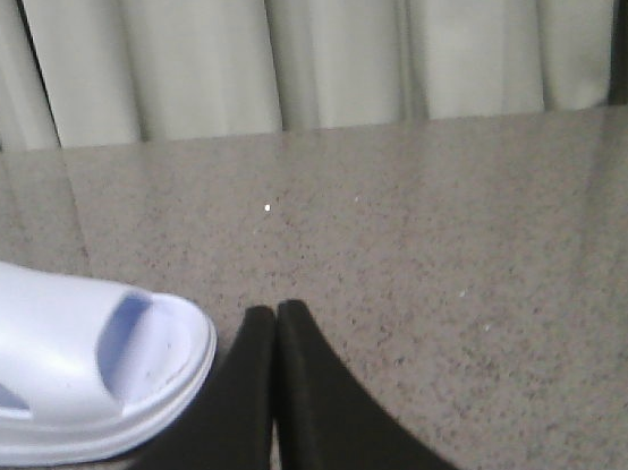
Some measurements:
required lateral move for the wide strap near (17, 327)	left
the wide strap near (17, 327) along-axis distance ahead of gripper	11.3 centimeters
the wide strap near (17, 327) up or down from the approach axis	down
